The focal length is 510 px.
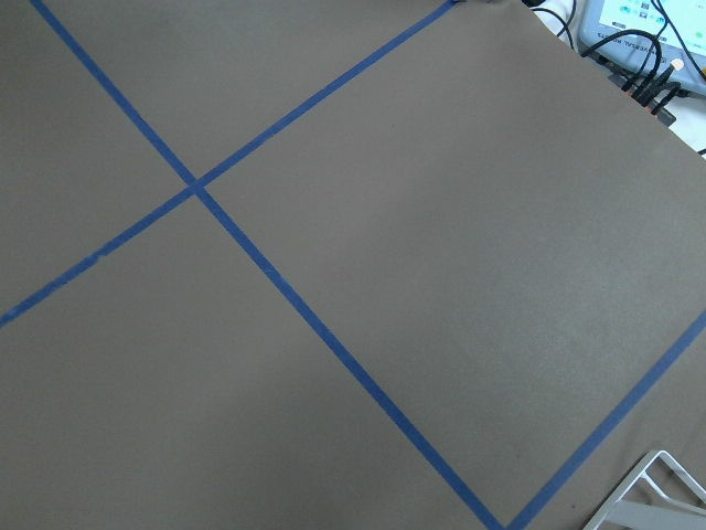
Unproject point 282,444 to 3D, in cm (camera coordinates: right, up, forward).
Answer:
(-5.6, -14.3, 40.2)

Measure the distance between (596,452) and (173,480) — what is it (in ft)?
1.096

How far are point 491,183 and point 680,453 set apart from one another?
0.277 meters

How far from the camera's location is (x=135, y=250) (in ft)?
1.475

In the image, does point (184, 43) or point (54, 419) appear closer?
point (54, 419)

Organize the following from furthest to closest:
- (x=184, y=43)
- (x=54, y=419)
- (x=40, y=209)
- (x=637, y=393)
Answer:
1. (x=184, y=43)
2. (x=40, y=209)
3. (x=637, y=393)
4. (x=54, y=419)

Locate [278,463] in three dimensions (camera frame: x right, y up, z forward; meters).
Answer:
(-0.059, -0.156, 0.398)

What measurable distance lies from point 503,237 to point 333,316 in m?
0.173

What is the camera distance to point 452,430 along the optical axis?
0.412m

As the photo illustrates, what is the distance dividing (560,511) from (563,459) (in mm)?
38

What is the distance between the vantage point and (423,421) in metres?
0.413

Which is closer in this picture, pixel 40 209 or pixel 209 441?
pixel 209 441

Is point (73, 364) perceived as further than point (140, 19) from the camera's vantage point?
No

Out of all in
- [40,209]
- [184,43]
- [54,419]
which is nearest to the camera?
[54,419]

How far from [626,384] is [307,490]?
10.94 inches

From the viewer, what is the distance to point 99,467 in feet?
1.280

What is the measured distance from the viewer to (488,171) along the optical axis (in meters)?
0.492

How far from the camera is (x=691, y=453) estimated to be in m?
0.414

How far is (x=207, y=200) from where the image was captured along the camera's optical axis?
469mm

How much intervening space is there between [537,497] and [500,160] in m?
0.299

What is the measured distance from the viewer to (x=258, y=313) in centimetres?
43.6

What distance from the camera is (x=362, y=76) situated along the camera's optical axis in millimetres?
522

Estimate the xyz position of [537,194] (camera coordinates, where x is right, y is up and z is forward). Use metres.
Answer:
(0.175, 0.065, 0.486)
